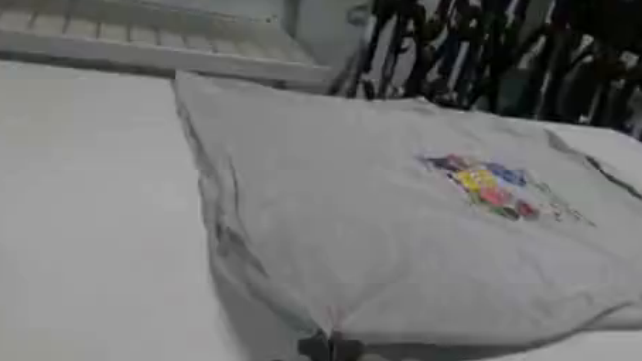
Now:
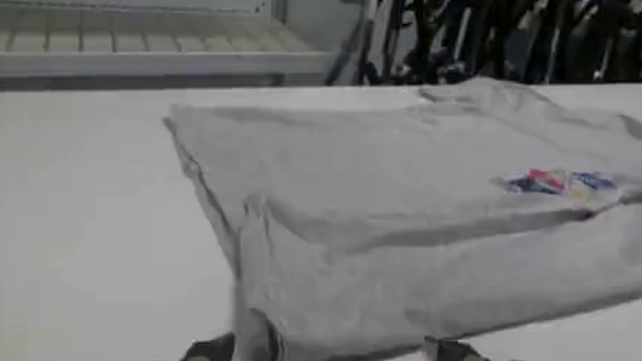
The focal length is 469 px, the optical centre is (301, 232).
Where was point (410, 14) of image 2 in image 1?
[409, 41]
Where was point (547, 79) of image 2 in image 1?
[536, 117]
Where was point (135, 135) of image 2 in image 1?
[132, 112]
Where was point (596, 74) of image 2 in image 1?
[581, 118]
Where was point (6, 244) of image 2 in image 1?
[8, 182]
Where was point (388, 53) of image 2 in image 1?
[385, 74]
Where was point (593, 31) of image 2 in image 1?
[584, 79]
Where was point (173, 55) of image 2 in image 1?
[182, 52]
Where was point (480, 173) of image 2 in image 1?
[432, 181]
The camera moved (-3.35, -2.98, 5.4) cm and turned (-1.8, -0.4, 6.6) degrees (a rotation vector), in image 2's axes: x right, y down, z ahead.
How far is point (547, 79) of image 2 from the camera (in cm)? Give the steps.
Match in image 1: (536, 117)
Lens distortion: small
Corrected for the turn = (536, 117) rotated by (1.8, 0.4, -6.6) degrees = (526, 74)
Parallax in x = 526 - 547 = -21 px
Pixels from centre = 526 - 301 = 225 px
Depth = (focal length * move right - pixels from centre * move ahead) / parallax = (469 * (-3.35) - 225 * 5.4) / (-21) = (-1571.15 - 1215) / (-21) = -2786.15 / (-21) = 132.7 cm
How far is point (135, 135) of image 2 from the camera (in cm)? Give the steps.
Match in image 1: (132, 112)
Lens distortion: small
Corrected for the turn = (132, 112) rotated by (1.8, 0.4, -6.6) degrees = (121, 117)
Parallax in y = 117 - 135 = -18 px
Pixels from centre = 117 - 232 = -115 px
Depth = (focal length * move down - pixels from centre * move ahead) / parallax = (469 * (-2.98) - (-115) * 5.4) / (-18) = (-1397.62 - (-621)) / (-18) = -776.62 / (-18) = 43.1 cm
